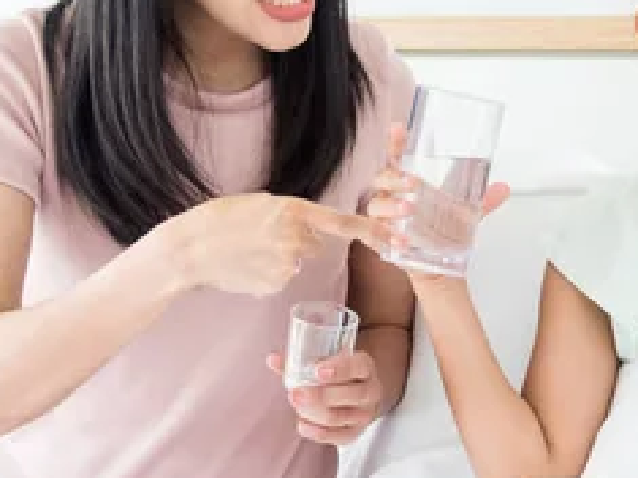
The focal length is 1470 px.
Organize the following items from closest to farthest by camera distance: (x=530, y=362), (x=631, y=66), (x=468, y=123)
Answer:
(x=468, y=123) → (x=530, y=362) → (x=631, y=66)

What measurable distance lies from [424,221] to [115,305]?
0.26 m

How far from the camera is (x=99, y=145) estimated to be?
1.33m

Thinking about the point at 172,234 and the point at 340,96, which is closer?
the point at 172,234

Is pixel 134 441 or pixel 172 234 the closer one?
pixel 172 234

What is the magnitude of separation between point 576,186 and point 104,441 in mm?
572

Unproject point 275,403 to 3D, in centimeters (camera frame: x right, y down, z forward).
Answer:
(-4, 16, 142)

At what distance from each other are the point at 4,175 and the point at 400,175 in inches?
14.6

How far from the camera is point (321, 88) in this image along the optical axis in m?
1.41

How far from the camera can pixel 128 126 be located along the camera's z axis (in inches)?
52.0

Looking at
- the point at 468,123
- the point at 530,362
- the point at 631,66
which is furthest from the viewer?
the point at 631,66

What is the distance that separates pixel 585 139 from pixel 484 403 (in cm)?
59

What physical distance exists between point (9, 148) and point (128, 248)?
0.16 meters

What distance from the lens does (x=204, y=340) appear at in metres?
1.40

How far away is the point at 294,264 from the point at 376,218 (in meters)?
0.07

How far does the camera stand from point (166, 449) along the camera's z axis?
4.53ft

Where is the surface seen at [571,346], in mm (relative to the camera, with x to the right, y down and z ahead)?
(230, 97, 1340)

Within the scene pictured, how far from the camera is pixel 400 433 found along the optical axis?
146 cm

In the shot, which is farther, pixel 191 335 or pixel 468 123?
pixel 191 335

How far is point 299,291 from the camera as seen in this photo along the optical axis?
1420 mm

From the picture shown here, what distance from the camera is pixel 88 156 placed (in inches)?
52.6

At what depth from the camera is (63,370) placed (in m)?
1.23

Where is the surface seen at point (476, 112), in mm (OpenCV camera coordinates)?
(120, -96, 1117)
